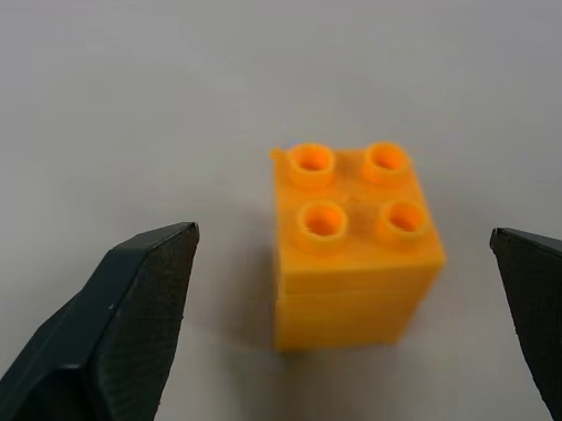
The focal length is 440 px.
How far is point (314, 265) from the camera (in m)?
0.088
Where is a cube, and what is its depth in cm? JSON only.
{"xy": [352, 239], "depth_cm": 9.2}
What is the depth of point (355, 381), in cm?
10.6
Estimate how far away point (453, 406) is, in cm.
10.0
